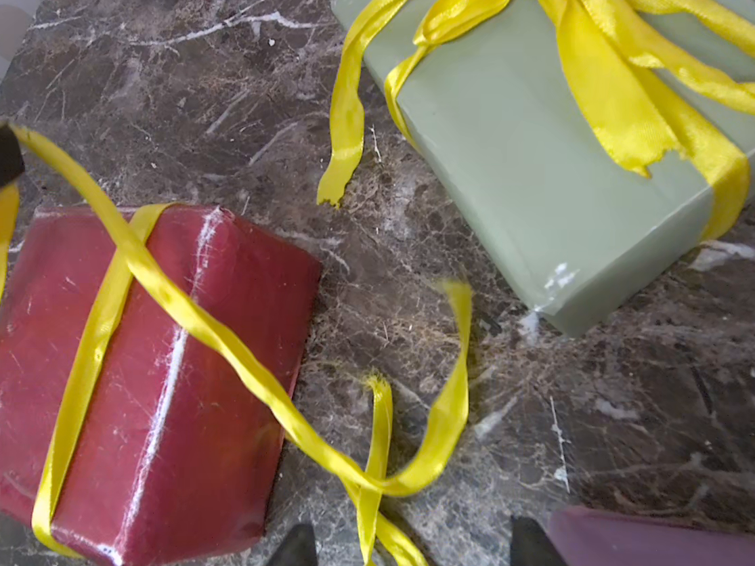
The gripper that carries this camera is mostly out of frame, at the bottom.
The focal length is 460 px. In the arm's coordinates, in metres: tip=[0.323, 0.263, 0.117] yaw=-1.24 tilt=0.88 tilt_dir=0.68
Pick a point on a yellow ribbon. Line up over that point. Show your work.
Yellow ribbon: pixel (131, 264)
Where the gripper would land: (511, 504)
Offset right in the picture ≈ -0.123 m
Offset up in the picture ≈ 0.080 m
Picture right, in the arm's axes = (cos(yaw), sin(yaw)) = (cos(-1.24), sin(-1.24)) = (0.325, -0.946)
Picture up, in the arm's axes = (-sin(yaw), cos(yaw)) = (0.946, 0.325)
Move = offset right × picture right + offset up × picture up = -0.123 × (0.325, -0.946) + 0.080 × (0.946, 0.325) = (0.036, 0.142) m
Goal = tip + move = (0.323, 0.263) + (0.036, 0.142) = (0.359, 0.405) m
Length of the move = √(0.036² + 0.142²) = 0.146 m
Lined up already (within 0.02 m)? 0.146 ≥ 0.02, so no
